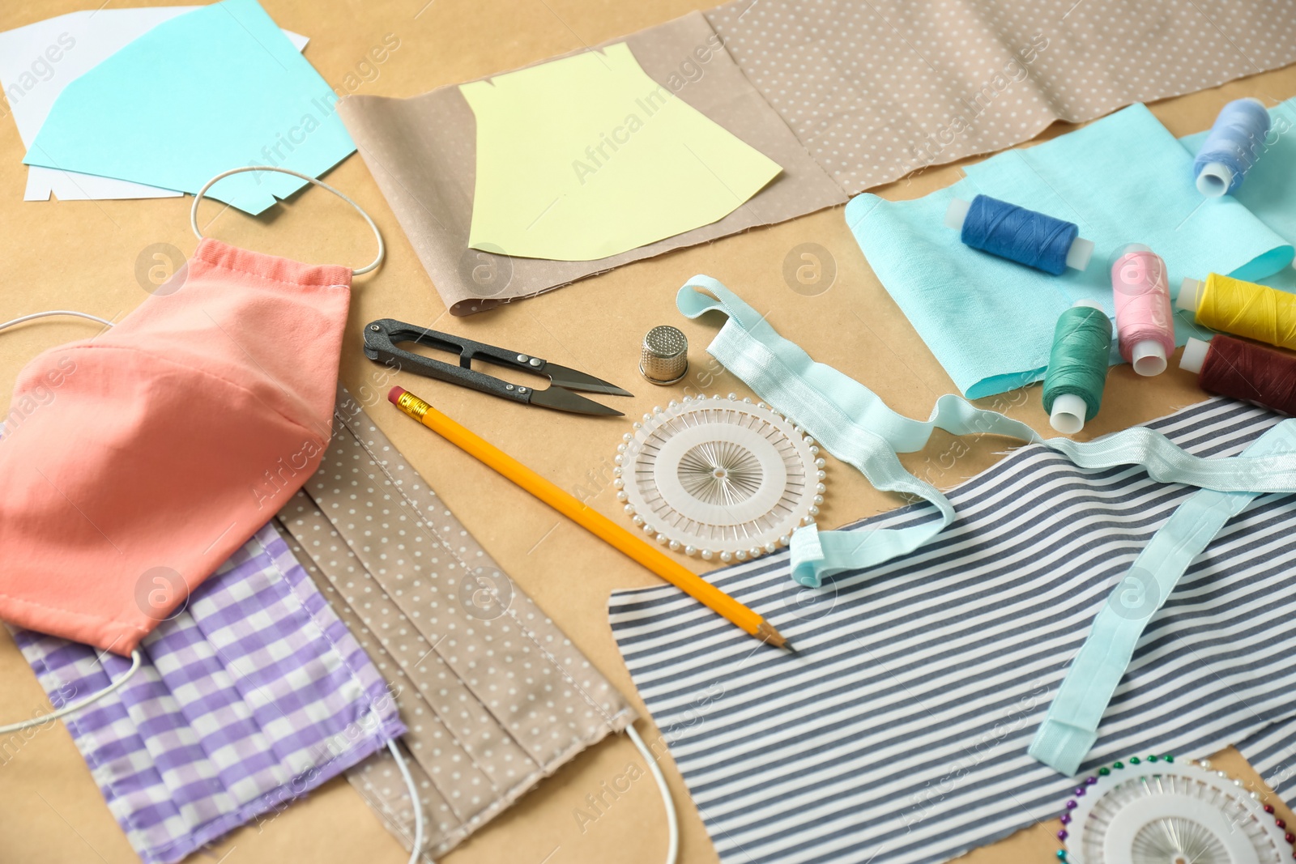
Q: Is the round pin holder disc seen at (x=719, y=477)'s width under 20 centimeters? Answer yes or no.
A: yes
Q: Is the thread snips's width under 4 centimeters? Answer yes or no.
A: yes
Q: Is the blue thread spool seen at (x=1019, y=235)'s width under 5 centimeters? Answer yes or no.
A: yes
Q: Figure out the length of the yellow paper pattern piece seen at (x=598, y=159). Use centimeters. A rough figure will do. Number only.
A: 13
Q: Can you estimate how long the yellow pencil is in centimeters? A rough figure will do. Number only.
A: 17
